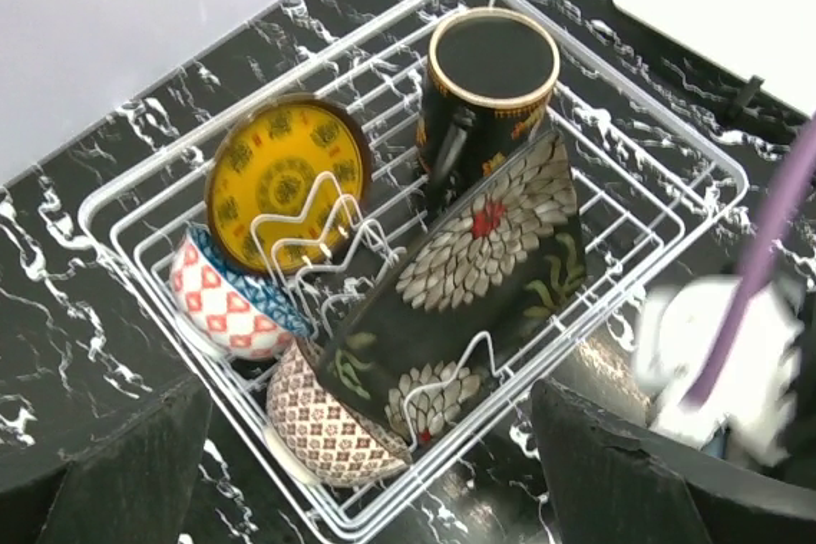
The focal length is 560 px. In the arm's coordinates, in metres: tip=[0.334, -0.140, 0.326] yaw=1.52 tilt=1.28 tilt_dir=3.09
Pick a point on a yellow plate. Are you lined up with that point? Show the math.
Yellow plate: pixel (297, 138)
Going straight down, the gripper lands at: (374, 501)
Offset right in the picture: about -0.061 m
Offset up in the picture: about 0.261 m
Picture right, in the arm's axes = (cos(yaw), sin(yaw)) = (cos(1.52), sin(1.52)) = (0.051, 0.999)
Picture up, in the arm's axes = (-sin(yaw), cos(yaw)) = (-0.999, 0.051)
Move = offset right * picture right + offset up * picture up = -0.061 * (0.051, 0.999) + 0.261 * (-0.999, 0.051) = (-0.264, -0.048) m
New position = tip + move = (0.334, -0.140) + (-0.264, -0.048) = (0.070, -0.188) m
Length of the move = sqrt((-0.264)^2 + (-0.048)^2) = 0.268 m
Lined up (within 0.02 m)? 0.268 >= 0.02, so no
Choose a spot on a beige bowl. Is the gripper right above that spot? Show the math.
Beige bowl: pixel (344, 449)
Going straight down, the gripper lands at: (374, 501)
Offset right in the picture: about -0.017 m
Offset up in the picture: about 0.019 m
Picture right, in the arm's axes = (cos(yaw), sin(yaw)) = (cos(1.52), sin(1.52)) = (0.051, 0.999)
Picture up, in the arm's axes = (-sin(yaw), cos(yaw)) = (-0.999, 0.051)
Move = offset right * picture right + offset up * picture up = -0.017 * (0.051, 0.999) + 0.019 * (-0.999, 0.051) = (-0.020, -0.016) m
New position = tip + move = (0.334, -0.140) + (-0.020, -0.016) = (0.314, -0.156) m
Length of the move = sqrt((-0.020)^2 + (-0.016)^2) = 0.026 m
Lined up (within 0.02 m)? 0.026 >= 0.02, so no
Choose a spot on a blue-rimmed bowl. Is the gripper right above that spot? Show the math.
Blue-rimmed bowl: pixel (250, 320)
Going straight down, the gripper lands at: (374, 501)
Offset right in the picture: about -0.081 m
Offset up in the picture: about 0.104 m
Picture right, in the arm's axes = (cos(yaw), sin(yaw)) = (cos(1.52), sin(1.52)) = (0.051, 0.999)
Picture up, in the arm's axes = (-sin(yaw), cos(yaw)) = (-0.999, 0.051)
Move = offset right * picture right + offset up * picture up = -0.081 * (0.051, 0.999) + 0.104 * (-0.999, 0.051) = (-0.108, -0.076) m
New position = tip + move = (0.334, -0.140) + (-0.108, -0.076) = (0.226, -0.216) m
Length of the move = sqrt((-0.108)^2 + (-0.076)^2) = 0.132 m
Lined up (within 0.02 m)? 0.132 >= 0.02, so no
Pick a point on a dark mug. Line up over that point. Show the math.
Dark mug: pixel (495, 59)
Going straight down, the gripper lands at: (374, 501)
Offset right in the picture: about 0.092 m
Offset up in the picture: about 0.315 m
Picture right, in the arm's axes = (cos(yaw), sin(yaw)) = (cos(1.52), sin(1.52)) = (0.051, 0.999)
Picture up, in the arm's axes = (-sin(yaw), cos(yaw)) = (-0.999, 0.051)
Move = offset right * picture right + offset up * picture up = 0.092 * (0.051, 0.999) + 0.315 * (-0.999, 0.051) = (-0.310, 0.108) m
New position = tip + move = (0.334, -0.140) + (-0.310, 0.108) = (0.024, -0.032) m
Length of the move = sqrt((-0.310)^2 + 0.108^2) = 0.328 m
Lined up already (within 0.02 m)? 0.328 >= 0.02, so no
